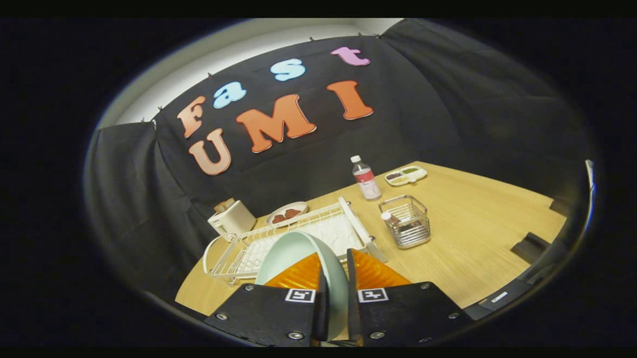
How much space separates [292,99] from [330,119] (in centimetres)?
21.3

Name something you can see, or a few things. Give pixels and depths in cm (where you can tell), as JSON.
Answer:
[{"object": "plate", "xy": [298, 258]}, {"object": "dish rack", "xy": [339, 226], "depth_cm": 46.9}, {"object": "basket", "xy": [406, 221]}]

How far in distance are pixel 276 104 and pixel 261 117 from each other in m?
0.099

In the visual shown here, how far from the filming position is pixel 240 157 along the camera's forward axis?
830 millimetres

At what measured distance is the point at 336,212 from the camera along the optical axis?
1.868 ft

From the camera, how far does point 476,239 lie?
0.658 feet

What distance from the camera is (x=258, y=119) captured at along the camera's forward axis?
0.777m

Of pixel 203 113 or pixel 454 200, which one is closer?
pixel 454 200

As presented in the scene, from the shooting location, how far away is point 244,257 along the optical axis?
1.579ft

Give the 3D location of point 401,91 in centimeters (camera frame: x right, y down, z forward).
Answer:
(40.3, -52.2, 71.4)

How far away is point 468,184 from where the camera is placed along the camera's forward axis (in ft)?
1.217

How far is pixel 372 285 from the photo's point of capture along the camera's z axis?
0.076 m

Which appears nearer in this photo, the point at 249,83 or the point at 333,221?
the point at 333,221

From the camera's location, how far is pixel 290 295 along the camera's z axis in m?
0.064

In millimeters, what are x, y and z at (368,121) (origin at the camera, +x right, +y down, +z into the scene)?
(231, -317, 774)

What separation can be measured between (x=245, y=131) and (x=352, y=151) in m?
0.534

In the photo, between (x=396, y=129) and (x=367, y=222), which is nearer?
(x=367, y=222)

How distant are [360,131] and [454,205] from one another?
58.1 cm
